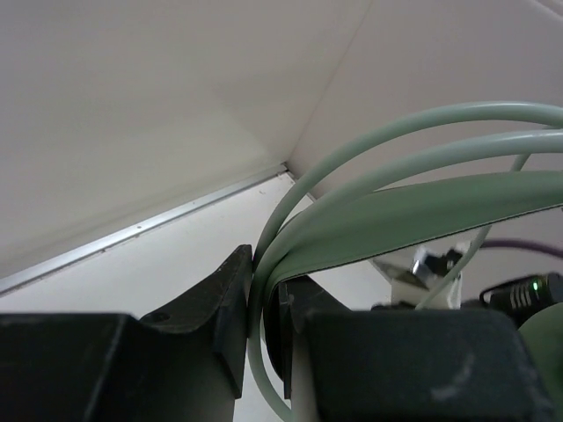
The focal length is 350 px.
For my depth test, please say which of pixel x=242, y=403 and pixel x=69, y=164 is the farther object.
(a) pixel x=69, y=164
(b) pixel x=242, y=403
Answer: b
At what distance from the camera does pixel x=506, y=78 appear?
(a) 1.099 m
(b) 0.559 m
(c) 0.145 m
(d) 0.284 m
Answer: b
Camera-to-pixel x=331, y=19 range?
(a) 0.600 m
(b) 1.315 m
(c) 0.274 m
Answer: a
